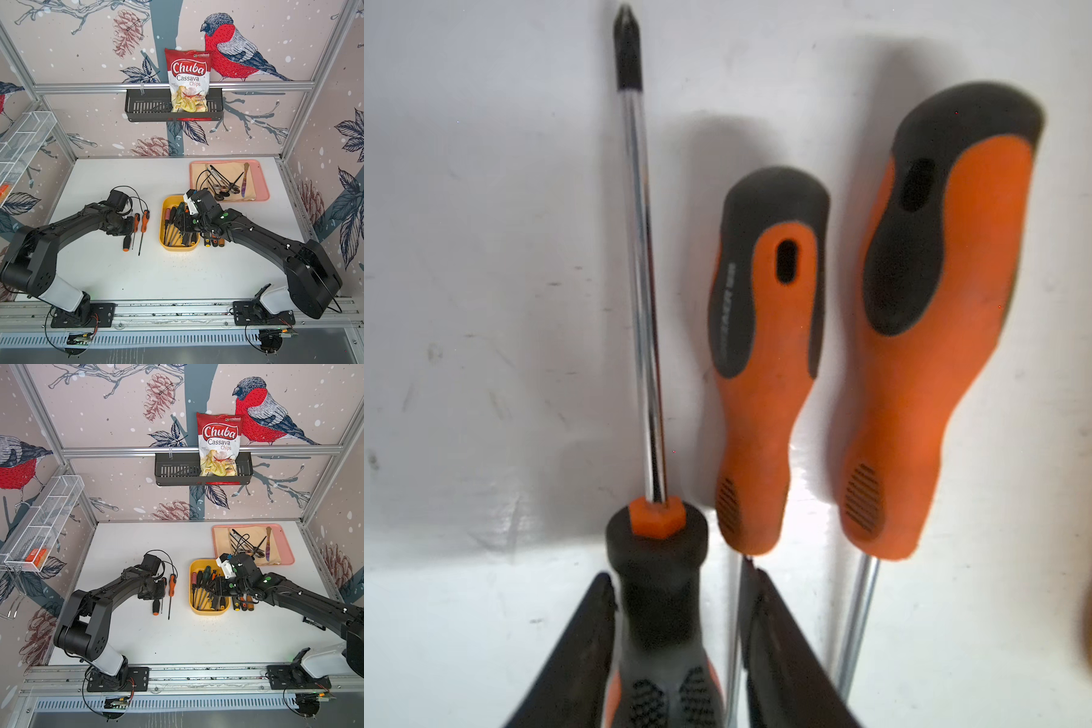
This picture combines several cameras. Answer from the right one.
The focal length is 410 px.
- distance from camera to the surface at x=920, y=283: 3.4 in.
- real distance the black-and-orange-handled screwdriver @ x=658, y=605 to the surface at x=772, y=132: 4.1 in.
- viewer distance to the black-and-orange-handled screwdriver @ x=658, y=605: 3.6 in.
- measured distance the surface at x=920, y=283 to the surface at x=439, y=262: 4.0 in.
